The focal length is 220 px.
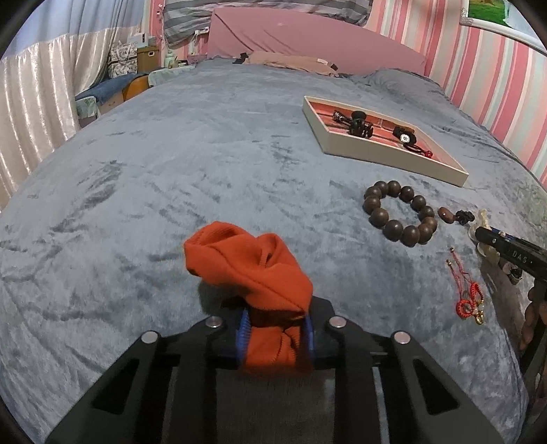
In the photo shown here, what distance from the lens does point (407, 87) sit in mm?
1037

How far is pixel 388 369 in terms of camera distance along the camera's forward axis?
0.057 meters

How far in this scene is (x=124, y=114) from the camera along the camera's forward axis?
1.182 ft

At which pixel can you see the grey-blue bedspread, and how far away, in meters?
[168, 177], 0.205 meters

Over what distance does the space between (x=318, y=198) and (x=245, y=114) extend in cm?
26.0

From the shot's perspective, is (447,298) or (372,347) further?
(447,298)

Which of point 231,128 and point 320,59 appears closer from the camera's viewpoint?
point 231,128

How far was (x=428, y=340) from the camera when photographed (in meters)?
0.112

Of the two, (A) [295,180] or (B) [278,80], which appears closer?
(A) [295,180]

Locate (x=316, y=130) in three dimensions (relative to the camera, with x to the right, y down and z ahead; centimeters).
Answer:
(6.9, -14.8, 31.9)

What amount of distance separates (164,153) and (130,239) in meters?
0.142

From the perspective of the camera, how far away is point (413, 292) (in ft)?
0.468

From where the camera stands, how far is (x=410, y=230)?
6.94 inches

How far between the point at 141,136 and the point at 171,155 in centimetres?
10.3

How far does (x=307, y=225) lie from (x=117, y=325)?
16.5 cm

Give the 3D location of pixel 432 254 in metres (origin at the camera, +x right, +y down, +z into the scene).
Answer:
(0.161, 0.032, 0.173)

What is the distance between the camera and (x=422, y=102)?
32.89 inches

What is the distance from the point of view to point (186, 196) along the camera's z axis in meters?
0.189

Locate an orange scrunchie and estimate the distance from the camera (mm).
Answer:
(251, 271), 91 mm
